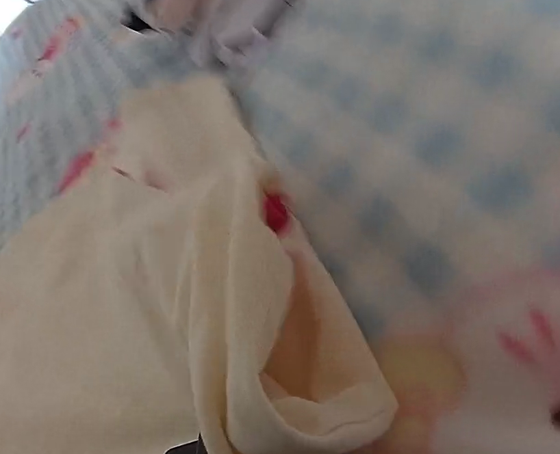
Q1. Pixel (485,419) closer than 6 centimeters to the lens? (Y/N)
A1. N.

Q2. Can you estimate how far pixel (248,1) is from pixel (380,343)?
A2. 239 millimeters.

